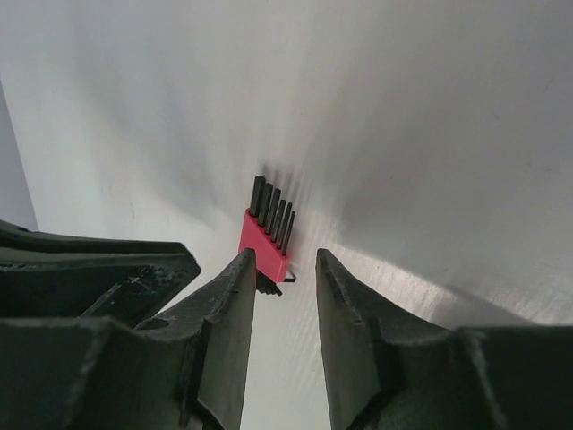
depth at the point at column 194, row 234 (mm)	226
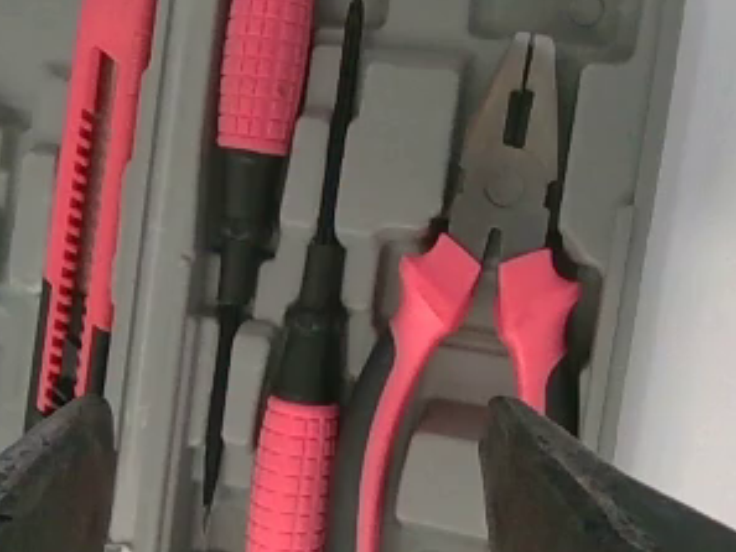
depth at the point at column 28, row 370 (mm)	287
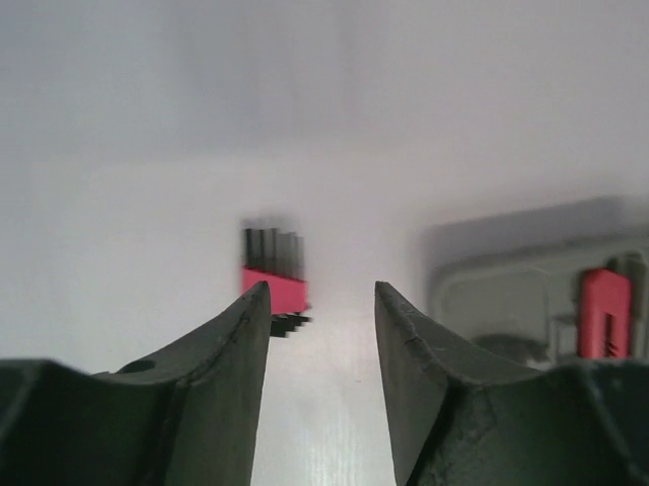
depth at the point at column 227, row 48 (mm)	178
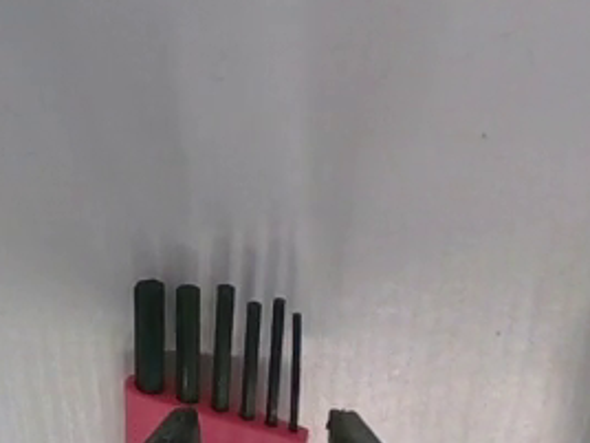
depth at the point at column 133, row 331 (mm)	158
